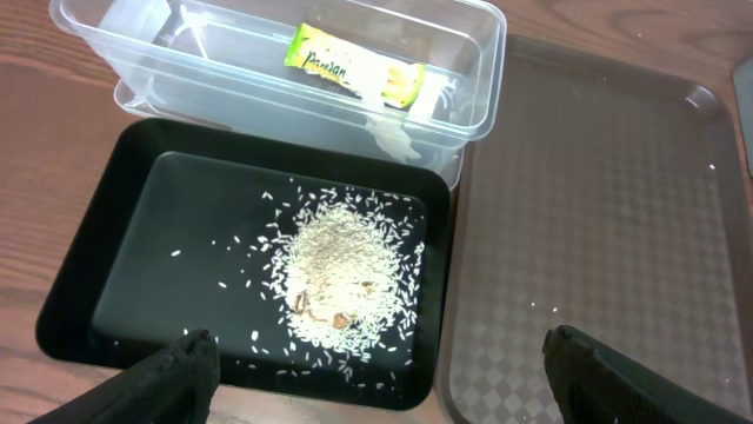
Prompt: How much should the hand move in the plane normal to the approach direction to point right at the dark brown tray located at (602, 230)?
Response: Move the gripper 22.0cm right and 10.7cm down.

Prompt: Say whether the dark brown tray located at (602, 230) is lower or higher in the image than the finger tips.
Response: In the image, the dark brown tray located at (602, 230) appears higher than the finger tips.

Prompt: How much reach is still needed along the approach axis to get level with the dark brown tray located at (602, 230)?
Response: 25.8cm forward.

